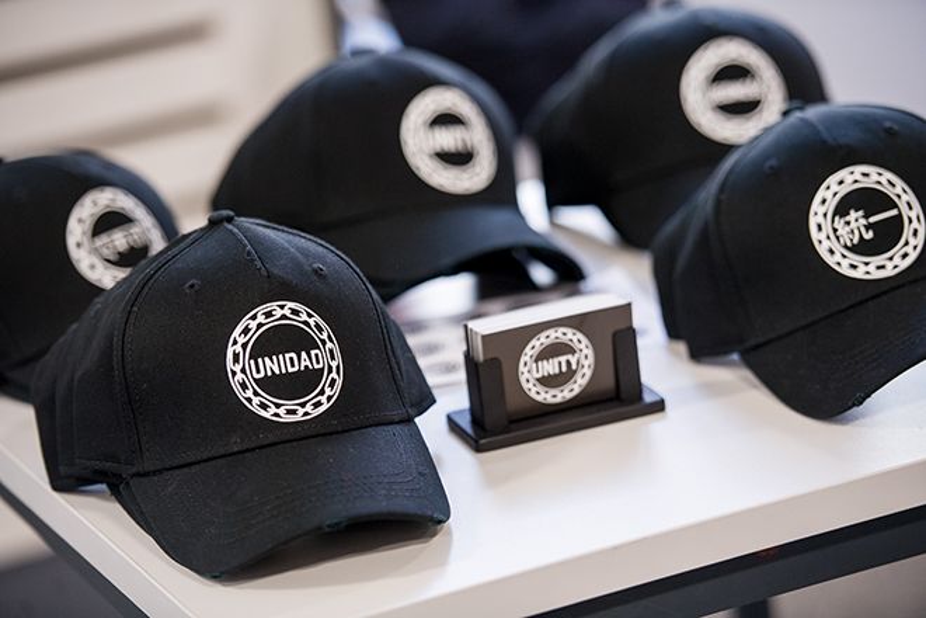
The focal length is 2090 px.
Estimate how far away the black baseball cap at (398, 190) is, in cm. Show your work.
Edge pixels: (268, 113), (583, 278)
Real size ≈ 22.9 cm
Apparent size = sqrt((583 - 268)^2 + (278 - 113)^2) = 356 px
Depth = focal length * real size / apparent size = 2090 * 22.9 / 356 = 134.4 cm
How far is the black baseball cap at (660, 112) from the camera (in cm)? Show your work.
Edge pixels: (551, 211), (779, 22)
Real size ≈ 20.0 cm
Apparent size = sqrt((779 - 551)^2 + (211 - 22)^2) = 296 px
Depth = focal length * real size / apparent size = 2090 * 20.0 / 296 = 141.2 cm
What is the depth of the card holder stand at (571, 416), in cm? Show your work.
Edge pixels: (454, 433), (663, 398)
Real size ≈ 11.6 cm
Apparent size = sqrt((663 - 454)^2 + (433 - 398)^2) = 212 px
Depth = focal length * real size / apparent size = 2090 * 11.6 / 212 = 114.4 cm
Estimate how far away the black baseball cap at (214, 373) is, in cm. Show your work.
Edge pixels: (31, 393), (434, 396)
Real size ≈ 20.2 cm
Apparent size = sqrt((434 - 31)^2 + (396 - 393)^2) = 403 px
Depth = focal length * real size / apparent size = 2090 * 20.2 / 403 = 104.8 cm
